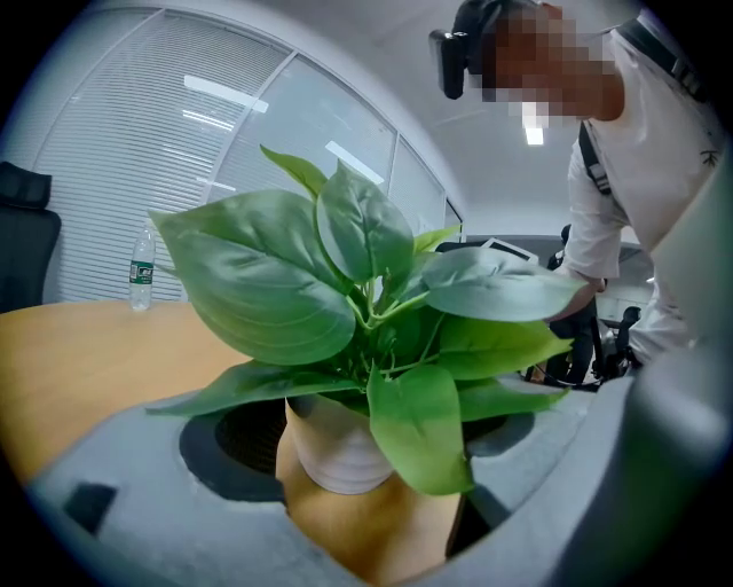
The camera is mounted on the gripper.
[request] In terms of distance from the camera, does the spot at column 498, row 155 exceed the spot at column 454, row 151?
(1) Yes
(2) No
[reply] 2
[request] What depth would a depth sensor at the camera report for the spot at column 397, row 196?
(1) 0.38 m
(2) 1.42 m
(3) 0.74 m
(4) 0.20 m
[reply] 2
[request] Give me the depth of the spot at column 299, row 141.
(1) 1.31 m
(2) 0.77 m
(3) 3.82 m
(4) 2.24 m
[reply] 2
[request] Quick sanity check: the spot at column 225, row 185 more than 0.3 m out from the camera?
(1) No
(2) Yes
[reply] 2
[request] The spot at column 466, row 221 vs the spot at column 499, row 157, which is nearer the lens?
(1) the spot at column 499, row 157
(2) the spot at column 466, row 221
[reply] 1
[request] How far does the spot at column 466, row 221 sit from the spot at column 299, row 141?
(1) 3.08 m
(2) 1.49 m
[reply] 1
